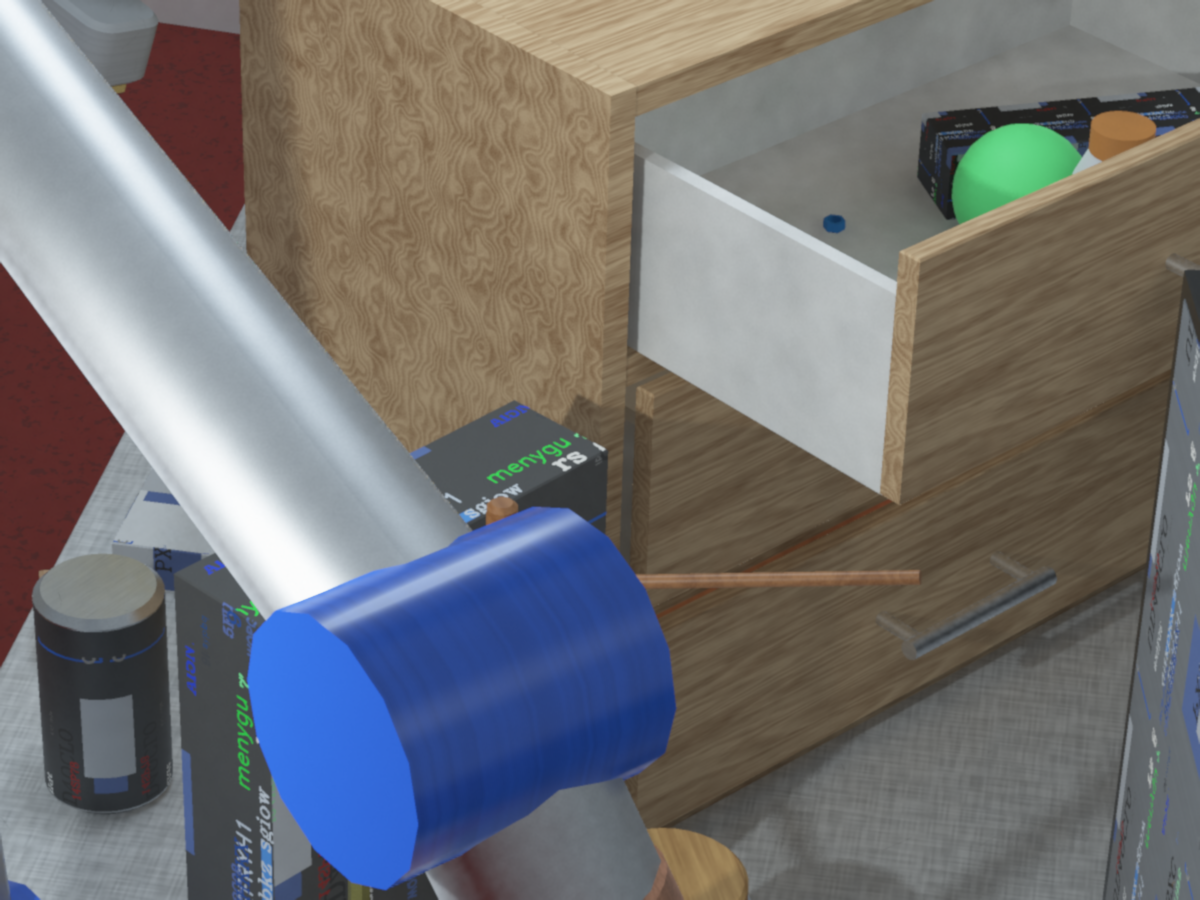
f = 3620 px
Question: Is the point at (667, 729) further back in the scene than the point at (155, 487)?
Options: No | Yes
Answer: No

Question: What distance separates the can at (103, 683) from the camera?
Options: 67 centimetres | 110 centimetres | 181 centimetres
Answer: 181 centimetres

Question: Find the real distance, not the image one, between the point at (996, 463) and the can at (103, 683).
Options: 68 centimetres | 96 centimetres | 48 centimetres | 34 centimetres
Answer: 48 centimetres

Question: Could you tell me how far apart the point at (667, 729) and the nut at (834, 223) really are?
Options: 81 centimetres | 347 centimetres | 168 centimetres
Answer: 81 centimetres

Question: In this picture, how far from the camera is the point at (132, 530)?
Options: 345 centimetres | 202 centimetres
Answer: 202 centimetres

